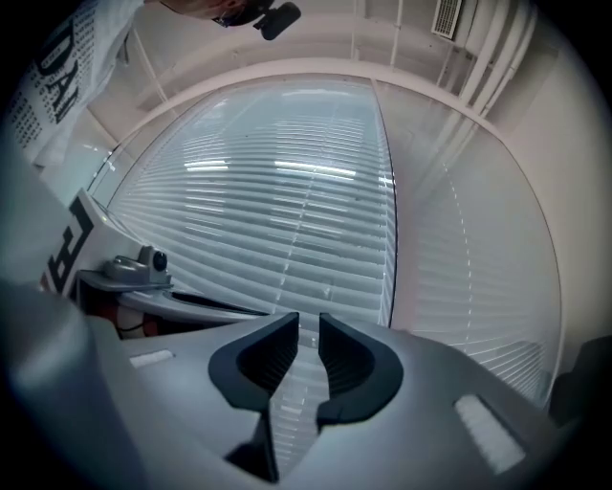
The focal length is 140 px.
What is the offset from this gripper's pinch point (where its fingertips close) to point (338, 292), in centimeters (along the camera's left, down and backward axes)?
(-5.4, 2.2, -9.7)

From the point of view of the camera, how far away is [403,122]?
352 millimetres

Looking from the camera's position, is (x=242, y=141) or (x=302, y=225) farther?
(x=242, y=141)

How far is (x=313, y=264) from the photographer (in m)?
0.221

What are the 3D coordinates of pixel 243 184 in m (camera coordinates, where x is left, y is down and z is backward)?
(0.140, -0.126, -0.291)

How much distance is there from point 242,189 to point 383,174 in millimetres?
309

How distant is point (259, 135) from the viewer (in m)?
0.362

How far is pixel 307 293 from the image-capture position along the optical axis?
206 mm

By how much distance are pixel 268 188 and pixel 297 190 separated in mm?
63

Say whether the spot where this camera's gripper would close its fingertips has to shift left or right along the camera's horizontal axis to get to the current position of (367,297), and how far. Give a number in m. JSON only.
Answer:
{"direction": "right", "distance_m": 0.098}

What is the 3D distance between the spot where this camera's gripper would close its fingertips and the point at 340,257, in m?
0.134

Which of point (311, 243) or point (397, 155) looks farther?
point (397, 155)

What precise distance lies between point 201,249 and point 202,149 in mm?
374

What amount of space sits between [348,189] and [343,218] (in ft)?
0.221

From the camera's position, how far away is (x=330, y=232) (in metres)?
0.239

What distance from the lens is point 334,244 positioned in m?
0.231

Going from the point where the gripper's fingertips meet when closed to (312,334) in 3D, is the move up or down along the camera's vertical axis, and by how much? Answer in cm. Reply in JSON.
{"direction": "down", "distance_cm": 7.9}

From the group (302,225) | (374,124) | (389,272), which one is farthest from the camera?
(374,124)

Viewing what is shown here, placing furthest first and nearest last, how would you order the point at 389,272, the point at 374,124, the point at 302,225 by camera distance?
the point at 374,124, the point at 302,225, the point at 389,272

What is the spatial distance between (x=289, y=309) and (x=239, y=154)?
0.392 meters

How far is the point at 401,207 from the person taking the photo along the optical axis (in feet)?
0.782

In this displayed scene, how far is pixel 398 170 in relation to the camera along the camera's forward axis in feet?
0.889

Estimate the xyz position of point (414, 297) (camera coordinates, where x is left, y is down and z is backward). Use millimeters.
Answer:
(-165, 86, -183)

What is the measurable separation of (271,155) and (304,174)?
11.3 cm

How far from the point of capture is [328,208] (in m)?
0.256

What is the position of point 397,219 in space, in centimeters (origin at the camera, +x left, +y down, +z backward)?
(-16.0, -3.8, -22.9)

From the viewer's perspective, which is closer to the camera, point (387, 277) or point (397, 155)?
point (387, 277)
